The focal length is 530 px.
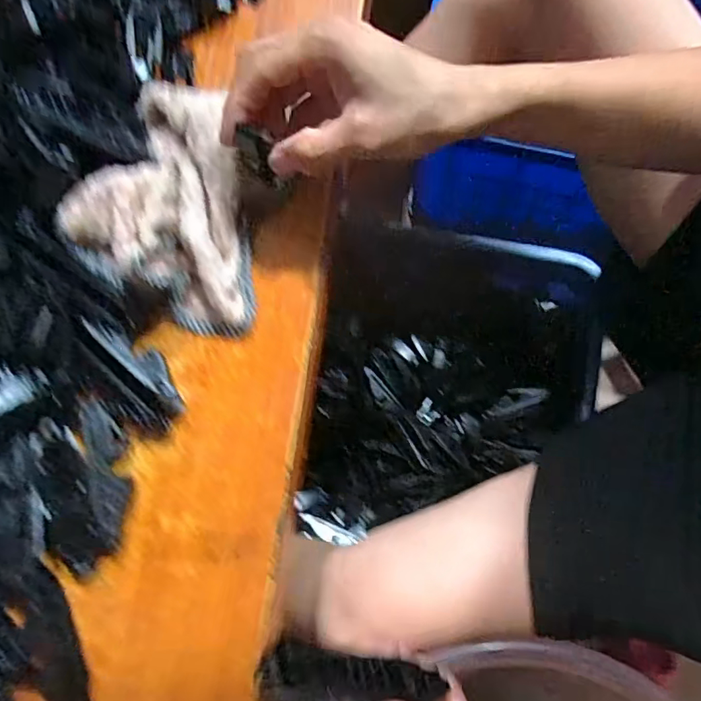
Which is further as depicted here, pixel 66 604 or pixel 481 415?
pixel 481 415

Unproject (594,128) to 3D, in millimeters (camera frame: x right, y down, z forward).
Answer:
(135, -121, 281)

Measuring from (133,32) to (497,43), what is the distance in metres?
0.278

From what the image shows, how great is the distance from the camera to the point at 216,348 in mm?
322

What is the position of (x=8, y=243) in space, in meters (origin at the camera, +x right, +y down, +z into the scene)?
(-0.176, -0.054, 0.303)

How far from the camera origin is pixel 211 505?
303mm

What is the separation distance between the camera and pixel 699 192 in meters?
0.380

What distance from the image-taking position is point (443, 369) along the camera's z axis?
618 mm

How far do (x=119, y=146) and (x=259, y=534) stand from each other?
8.80 inches

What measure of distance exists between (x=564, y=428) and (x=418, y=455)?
6.82 inches

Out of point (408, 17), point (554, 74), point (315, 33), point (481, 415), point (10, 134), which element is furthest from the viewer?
point (408, 17)

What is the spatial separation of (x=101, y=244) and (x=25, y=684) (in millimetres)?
234

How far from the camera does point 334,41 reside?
0.816 feet

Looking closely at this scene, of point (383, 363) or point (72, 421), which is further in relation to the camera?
point (383, 363)

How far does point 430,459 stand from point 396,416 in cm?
6.4

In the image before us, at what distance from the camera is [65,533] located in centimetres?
29.4

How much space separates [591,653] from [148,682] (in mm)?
326

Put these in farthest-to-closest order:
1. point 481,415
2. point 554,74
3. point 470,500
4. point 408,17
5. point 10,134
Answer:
point 408,17, point 481,415, point 470,500, point 10,134, point 554,74

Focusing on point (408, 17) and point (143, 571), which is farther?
point (408, 17)

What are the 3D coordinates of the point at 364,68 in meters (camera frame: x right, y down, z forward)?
(0.008, -0.128, 0.249)

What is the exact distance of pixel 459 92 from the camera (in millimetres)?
255

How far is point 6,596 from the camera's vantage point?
0.291 meters

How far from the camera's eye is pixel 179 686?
0.932 ft
